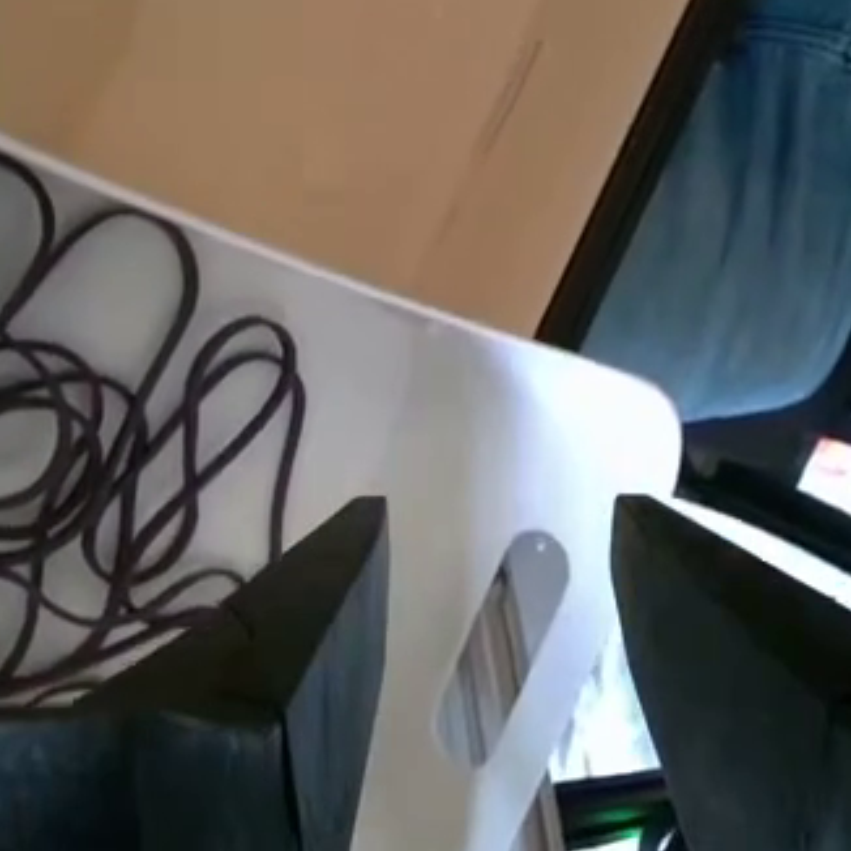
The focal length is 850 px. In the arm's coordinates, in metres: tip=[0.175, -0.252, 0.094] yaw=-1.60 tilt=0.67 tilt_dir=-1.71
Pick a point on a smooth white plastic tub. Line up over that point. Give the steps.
Smooth white plastic tub: pixel (455, 411)
Spot straight below the gripper: (186, 329)
Offset right in the image ≈ 0.063 m
Offset up in the image ≈ -0.032 m
Image right, in the arm's axes = (cos(yaw), sin(yaw)) = (cos(-1.60), sin(-1.60)) = (-0.029, -1.000)
Image up, in the arm's axes = (-sin(yaw), cos(yaw)) = (1.000, -0.029)
Move = offset right × image right + offset up × image up = 0.063 × (-0.029, -1.000) + (-0.032) × (1.000, -0.029) = (-0.034, -0.062) m
New position = tip + move = (0.175, -0.252) + (-0.034, -0.062) = (0.141, -0.314) m
Distance to move = √((-0.034)² + (-0.062)²) = 0.071 m
Lined up before moving (within 0.02 m)? 0.071 ≥ 0.02, so no
